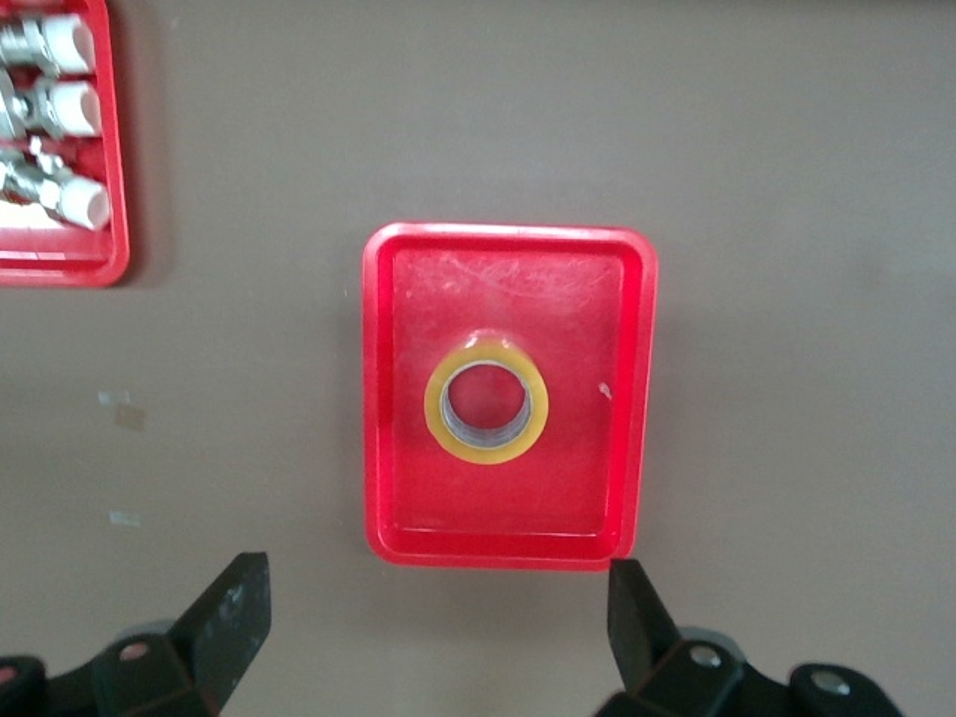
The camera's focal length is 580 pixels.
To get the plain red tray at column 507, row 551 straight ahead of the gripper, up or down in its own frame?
down
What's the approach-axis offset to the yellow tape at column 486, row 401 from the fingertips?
41.0cm
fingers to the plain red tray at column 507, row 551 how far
44.1cm
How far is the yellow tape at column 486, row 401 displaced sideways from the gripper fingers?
right: 1.9cm
